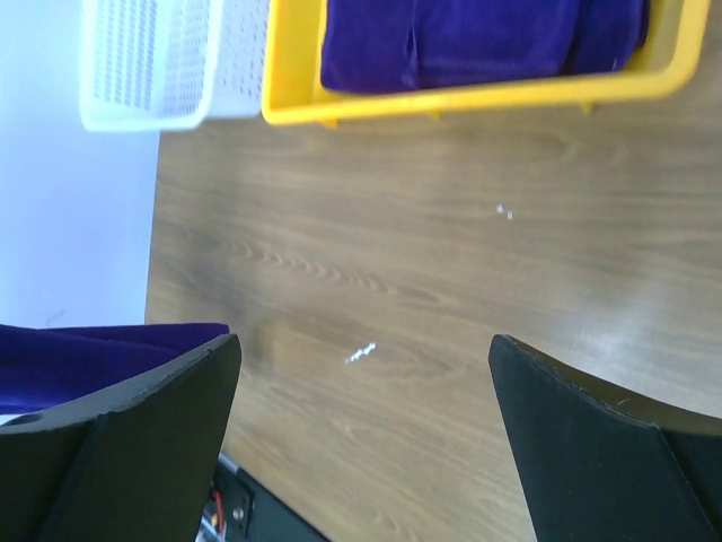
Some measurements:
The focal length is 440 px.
Input: does the point at (334, 513) sit further than 1000 millimeters away from the lens
Answer yes or no.
Output: no
Input: The yellow tray at pixel (474, 95) is how far from the camera? A rough figure will do.
Output: 315 millimeters
Input: The point at (417, 24) and the point at (46, 324): which of them is farther from the lens?
Output: the point at (46, 324)
Input: Please tell me the depth of the point at (397, 168) as seen from the camera. A rough figure will do.
Output: 437 millimeters
